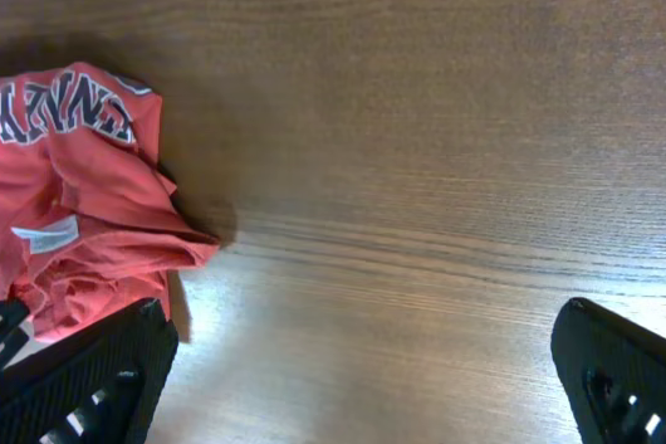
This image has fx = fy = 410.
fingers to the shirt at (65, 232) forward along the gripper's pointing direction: 8.1 in
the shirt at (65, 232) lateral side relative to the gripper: Left
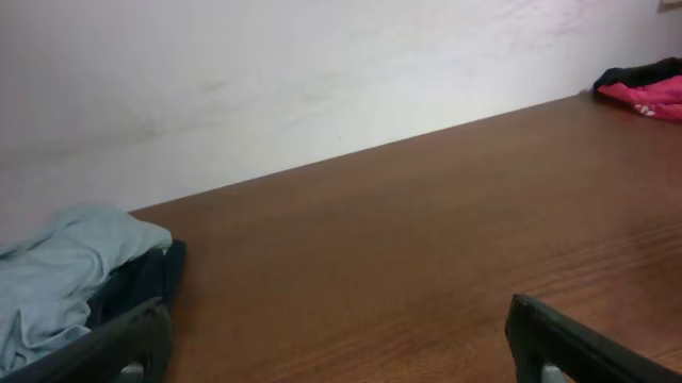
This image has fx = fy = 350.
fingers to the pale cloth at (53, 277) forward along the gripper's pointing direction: 6.6 in
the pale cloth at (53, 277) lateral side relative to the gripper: Left
